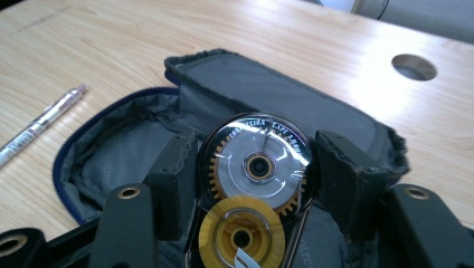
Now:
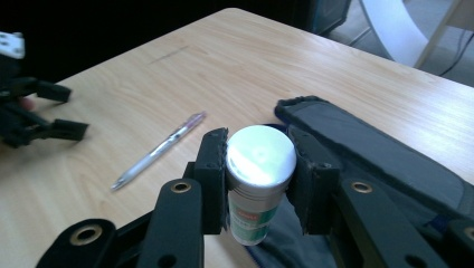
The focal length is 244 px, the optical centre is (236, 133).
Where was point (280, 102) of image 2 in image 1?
[169, 59]
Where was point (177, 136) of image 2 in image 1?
[44, 122]
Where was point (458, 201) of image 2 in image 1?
[369, 147]
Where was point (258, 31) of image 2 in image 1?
out of view
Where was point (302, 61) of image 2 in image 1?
[211, 12]
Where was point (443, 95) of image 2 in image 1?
[361, 34]
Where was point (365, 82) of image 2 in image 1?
[281, 28]
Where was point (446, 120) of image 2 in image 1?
[364, 59]
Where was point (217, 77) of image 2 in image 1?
[106, 41]
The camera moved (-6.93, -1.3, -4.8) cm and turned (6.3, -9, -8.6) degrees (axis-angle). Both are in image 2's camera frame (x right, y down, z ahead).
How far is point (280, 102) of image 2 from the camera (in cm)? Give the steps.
Same point in image 1: (169, 59)
Lens distortion: small
Corrected for the turn = (169, 59) rotated by (-6.3, 9, 8.6) degrees = (219, 83)
Shift in x = 219 - 280 = -61 px
Pixels from centre = 219 - 236 = -17 px
Depth = (focal length · move right - pixels from centre · move ahead) / shift = (244 · (-6.93) - (-17) · (-4.8)) / (-61) = (-1690.92 - 81.6) / (-61) = -1772.52 / (-61) = 29.1 cm
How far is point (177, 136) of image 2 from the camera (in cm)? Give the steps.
Same point in image 1: (44, 122)
Lens distortion: small
Corrected for the turn = (44, 122) rotated by (-6.3, 9, 8.6) degrees = (102, 126)
Shift in x = 102 - 177 = -75 px
Pixels from centre = 102 - 236 = -134 px
Depth = (focal length · move right - pixels from centre · move ahead) / shift = (244 · (-6.93) - (-134) · (-4.8)) / (-75) = (-1690.92 - 643.2) / (-75) = -2334.12 / (-75) = 31.1 cm
